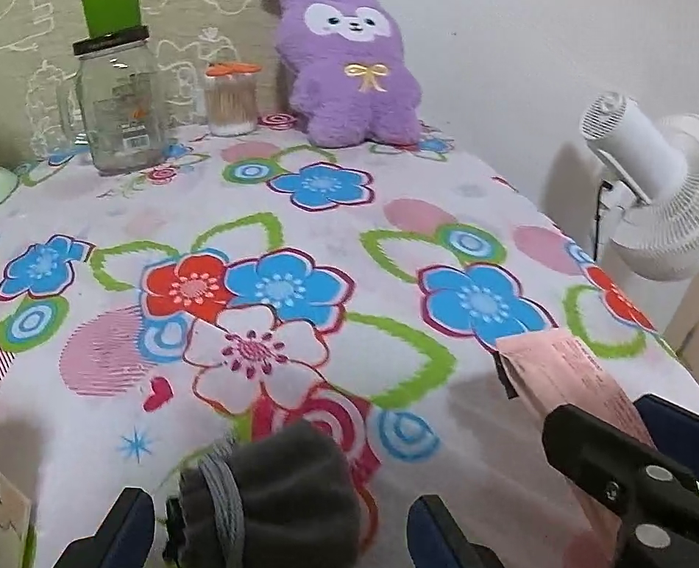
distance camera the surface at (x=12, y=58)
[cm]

Estimated at 38.7 centimetres.

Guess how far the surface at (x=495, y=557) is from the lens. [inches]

3.1 inches from the camera.

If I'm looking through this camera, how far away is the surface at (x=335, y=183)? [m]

Around 0.367 metres.

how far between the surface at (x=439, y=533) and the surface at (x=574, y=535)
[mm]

Around 95 millimetres.

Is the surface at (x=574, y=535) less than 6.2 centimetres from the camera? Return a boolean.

false

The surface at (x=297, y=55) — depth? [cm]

The depth is 43.1 centimetres.

